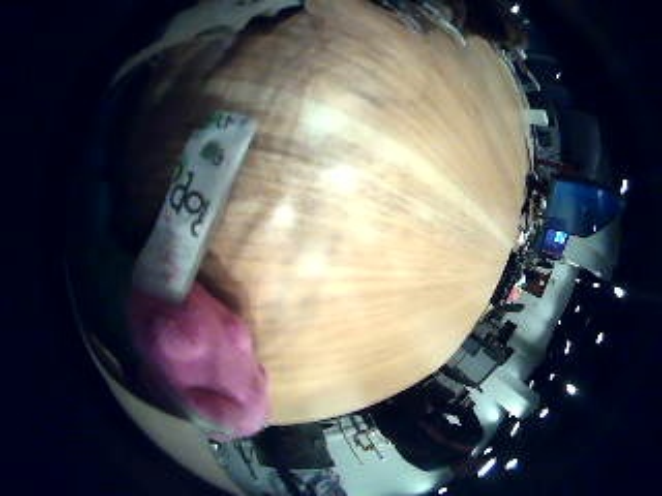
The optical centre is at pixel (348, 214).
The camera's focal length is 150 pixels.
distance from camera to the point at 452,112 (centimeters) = 6
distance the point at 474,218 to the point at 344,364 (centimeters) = 14
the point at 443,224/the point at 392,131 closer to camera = point at 392,131
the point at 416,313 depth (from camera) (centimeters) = 10
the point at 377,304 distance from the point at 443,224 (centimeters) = 6
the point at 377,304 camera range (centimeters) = 8
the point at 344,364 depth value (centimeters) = 9
